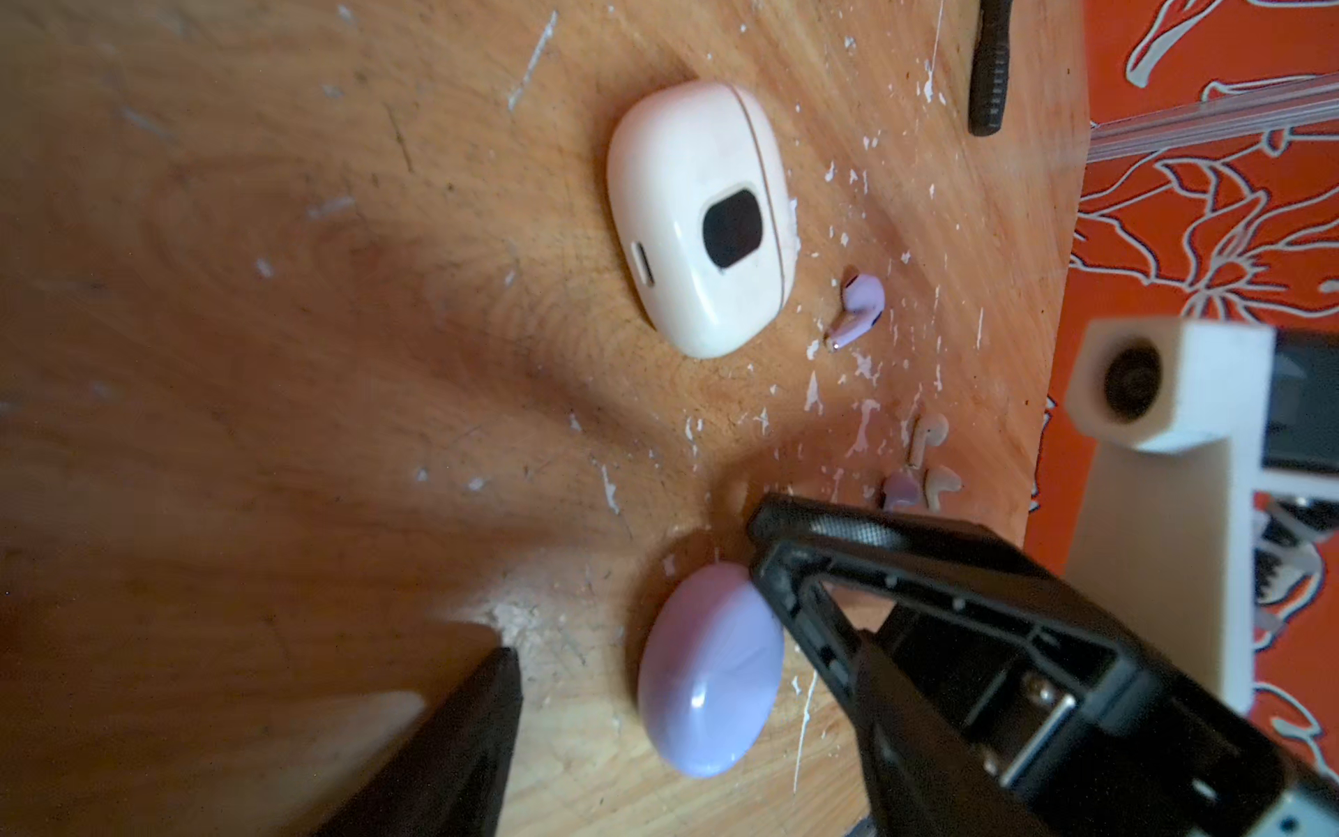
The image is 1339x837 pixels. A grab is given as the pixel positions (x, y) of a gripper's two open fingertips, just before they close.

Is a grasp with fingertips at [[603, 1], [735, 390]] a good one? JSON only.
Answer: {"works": true}

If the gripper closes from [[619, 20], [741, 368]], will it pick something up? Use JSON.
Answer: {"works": true}

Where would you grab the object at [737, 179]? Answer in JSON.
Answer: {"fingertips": [[646, 13], [718, 401]]}

